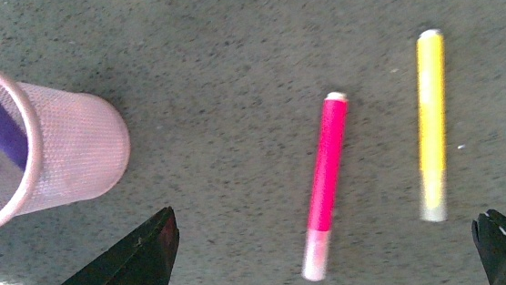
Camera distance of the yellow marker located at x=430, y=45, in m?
Its depth is about 0.249 m.

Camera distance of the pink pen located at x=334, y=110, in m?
Its depth is about 0.253 m.

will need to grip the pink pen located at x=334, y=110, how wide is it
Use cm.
roughly 1.6 cm

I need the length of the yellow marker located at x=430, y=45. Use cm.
I make the yellow marker located at x=430, y=45 about 13.3 cm.

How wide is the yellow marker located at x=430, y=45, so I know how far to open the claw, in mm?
My estimate is 18 mm.

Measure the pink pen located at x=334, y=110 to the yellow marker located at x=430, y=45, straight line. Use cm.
The distance is about 8.0 cm.

